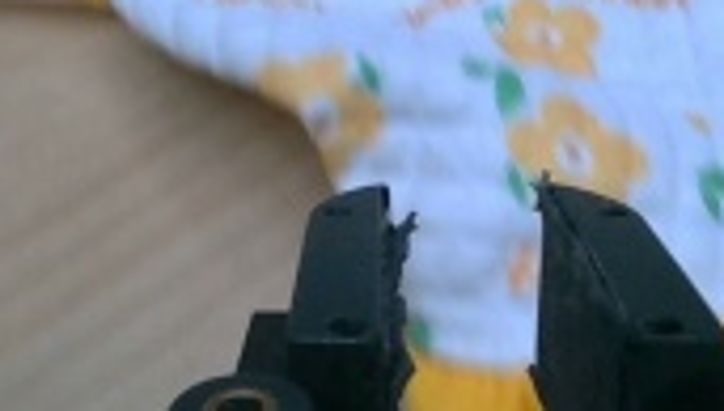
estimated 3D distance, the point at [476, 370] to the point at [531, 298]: 1.8 cm
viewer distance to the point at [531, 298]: 17.8 cm
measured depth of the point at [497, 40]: 20.7 cm
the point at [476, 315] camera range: 17.6 cm
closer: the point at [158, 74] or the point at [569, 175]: the point at [569, 175]
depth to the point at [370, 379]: 7.8 cm
